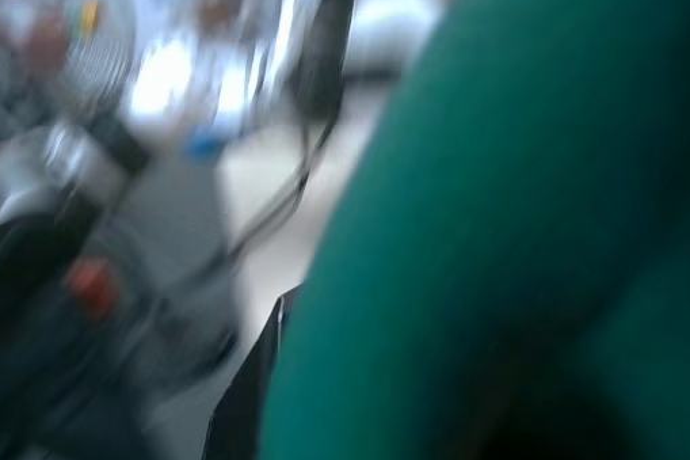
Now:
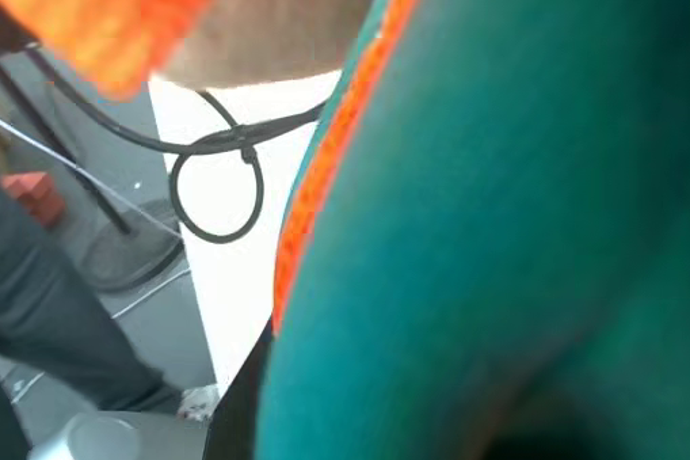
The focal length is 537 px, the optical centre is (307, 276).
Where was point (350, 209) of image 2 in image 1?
moved
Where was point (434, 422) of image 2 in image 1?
moved
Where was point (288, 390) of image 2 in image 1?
moved
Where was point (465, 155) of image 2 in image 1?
moved
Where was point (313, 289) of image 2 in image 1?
moved
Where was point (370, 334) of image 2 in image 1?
moved
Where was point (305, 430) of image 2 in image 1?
moved
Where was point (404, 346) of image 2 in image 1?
moved
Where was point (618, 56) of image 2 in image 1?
out of view
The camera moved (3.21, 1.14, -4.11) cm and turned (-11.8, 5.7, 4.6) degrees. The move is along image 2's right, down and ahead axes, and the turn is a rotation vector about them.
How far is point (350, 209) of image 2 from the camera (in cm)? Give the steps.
Match in image 1: it moved, so can't triangulate
Depth ≈ 5.0 cm
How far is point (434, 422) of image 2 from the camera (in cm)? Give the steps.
Match in image 1: it moved, so can't triangulate
Depth ≈ 5.1 cm
